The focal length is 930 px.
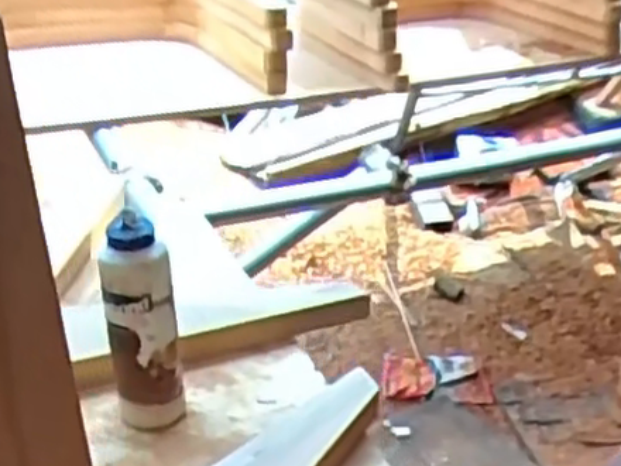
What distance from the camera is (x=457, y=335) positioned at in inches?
95.61

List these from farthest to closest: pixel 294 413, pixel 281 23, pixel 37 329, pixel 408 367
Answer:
1. pixel 408 367
2. pixel 281 23
3. pixel 294 413
4. pixel 37 329

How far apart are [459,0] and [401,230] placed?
2.459 ft

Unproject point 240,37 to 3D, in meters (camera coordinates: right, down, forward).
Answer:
(-0.118, -0.336, 1.620)

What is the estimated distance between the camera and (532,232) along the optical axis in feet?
8.865

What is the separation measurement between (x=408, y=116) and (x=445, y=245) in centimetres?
45.0

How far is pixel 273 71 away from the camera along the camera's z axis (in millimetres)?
1559

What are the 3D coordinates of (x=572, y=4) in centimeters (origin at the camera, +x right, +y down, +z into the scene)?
(51.5, -44.7, 180.4)

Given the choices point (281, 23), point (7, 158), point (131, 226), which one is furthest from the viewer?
point (281, 23)

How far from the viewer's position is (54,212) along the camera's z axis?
4.965 feet

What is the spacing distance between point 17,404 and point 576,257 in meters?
2.342

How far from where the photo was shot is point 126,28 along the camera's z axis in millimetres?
1844

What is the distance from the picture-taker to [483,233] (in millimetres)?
2726

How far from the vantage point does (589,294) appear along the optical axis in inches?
99.82

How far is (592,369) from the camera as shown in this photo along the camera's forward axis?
2.260 meters

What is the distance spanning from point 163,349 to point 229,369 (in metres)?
0.126

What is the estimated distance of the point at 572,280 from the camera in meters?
2.571

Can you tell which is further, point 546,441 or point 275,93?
point 546,441

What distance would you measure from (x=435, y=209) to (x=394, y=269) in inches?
9.42

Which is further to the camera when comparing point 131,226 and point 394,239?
point 394,239

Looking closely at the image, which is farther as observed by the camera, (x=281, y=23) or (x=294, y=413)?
(x=281, y=23)

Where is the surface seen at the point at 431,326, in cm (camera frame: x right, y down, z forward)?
(32.2, 25.0, 244.5)

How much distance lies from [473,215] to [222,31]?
1.296 m
